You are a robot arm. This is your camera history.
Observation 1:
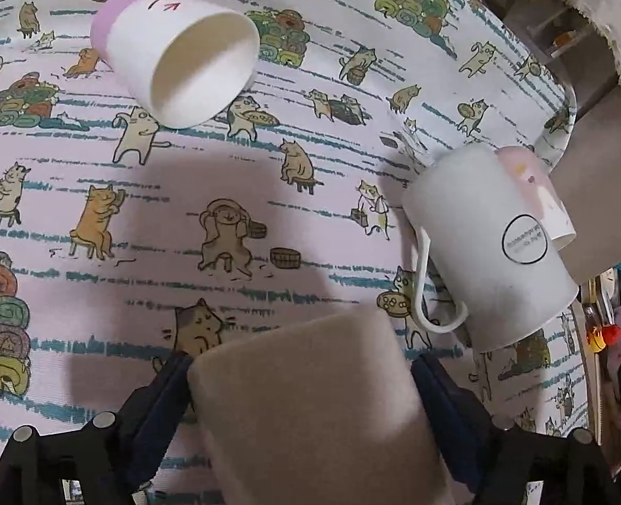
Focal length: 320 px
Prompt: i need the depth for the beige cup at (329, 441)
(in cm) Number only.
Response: 7.3

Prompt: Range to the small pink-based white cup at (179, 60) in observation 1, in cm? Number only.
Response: 17.2

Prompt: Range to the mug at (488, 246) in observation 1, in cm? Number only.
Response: 15.1

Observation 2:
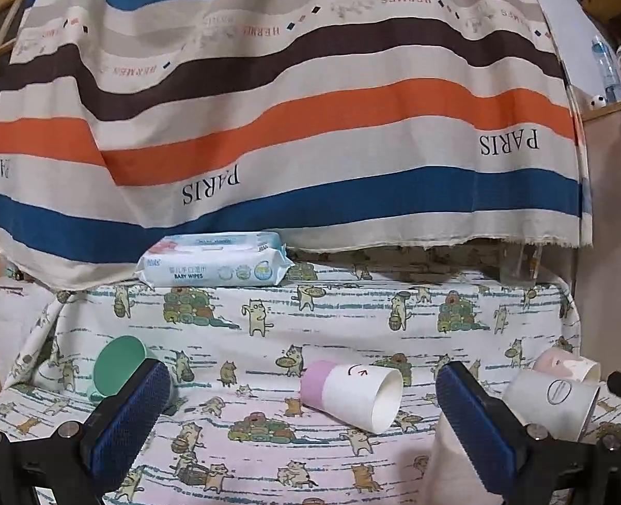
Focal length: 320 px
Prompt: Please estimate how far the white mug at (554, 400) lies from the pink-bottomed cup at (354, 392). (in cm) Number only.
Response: 22.1

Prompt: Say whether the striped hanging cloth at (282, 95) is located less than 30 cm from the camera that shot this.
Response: no

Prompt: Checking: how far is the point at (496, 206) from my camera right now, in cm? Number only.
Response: 46.8

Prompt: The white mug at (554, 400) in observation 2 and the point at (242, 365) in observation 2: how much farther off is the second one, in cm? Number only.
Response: 18.5

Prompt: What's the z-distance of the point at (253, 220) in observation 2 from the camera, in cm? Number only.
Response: 49.5

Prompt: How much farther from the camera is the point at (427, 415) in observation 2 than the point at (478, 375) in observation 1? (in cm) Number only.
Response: 16.5

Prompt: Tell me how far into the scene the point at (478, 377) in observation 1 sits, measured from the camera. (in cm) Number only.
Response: 18.3

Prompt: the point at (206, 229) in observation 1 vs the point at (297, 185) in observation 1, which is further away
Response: point at (297, 185) in observation 1

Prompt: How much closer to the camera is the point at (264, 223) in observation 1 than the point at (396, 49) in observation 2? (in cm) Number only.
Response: 24.3

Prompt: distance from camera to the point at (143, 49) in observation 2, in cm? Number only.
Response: 42.9

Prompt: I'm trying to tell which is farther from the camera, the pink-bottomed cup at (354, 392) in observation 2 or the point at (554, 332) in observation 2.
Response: point at (554, 332) in observation 2

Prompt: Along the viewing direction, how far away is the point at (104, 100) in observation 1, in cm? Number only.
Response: 16.0

